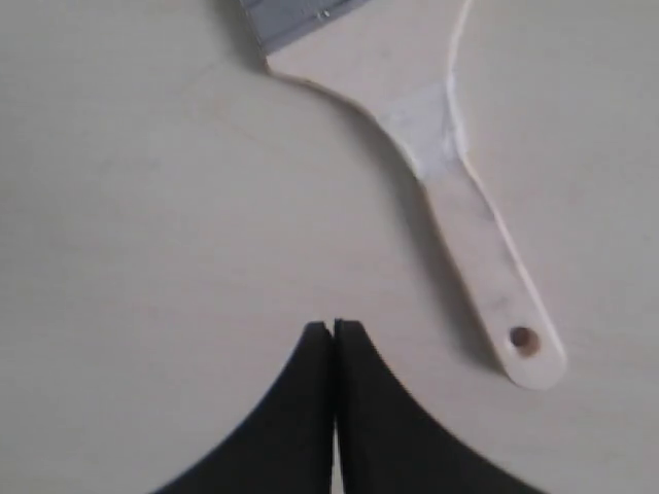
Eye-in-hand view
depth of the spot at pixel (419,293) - 219 mm
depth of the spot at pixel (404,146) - 197 mm
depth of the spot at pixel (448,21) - 190 mm
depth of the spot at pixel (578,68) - 190 mm
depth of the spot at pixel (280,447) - 69 mm
